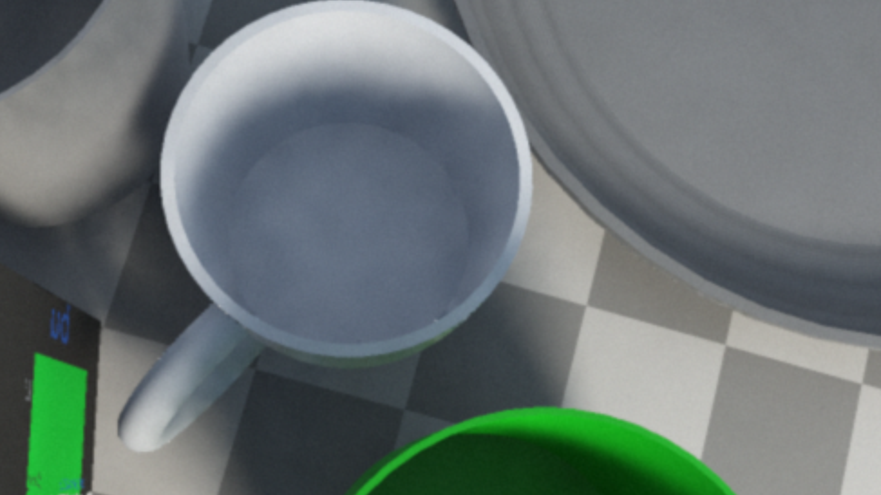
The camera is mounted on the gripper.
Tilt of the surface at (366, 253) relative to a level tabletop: 0°
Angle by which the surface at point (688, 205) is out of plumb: 73°
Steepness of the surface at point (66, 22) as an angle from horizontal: 0°
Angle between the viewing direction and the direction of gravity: 13°
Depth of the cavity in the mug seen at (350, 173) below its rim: 6 cm
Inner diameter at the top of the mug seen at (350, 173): 7 cm
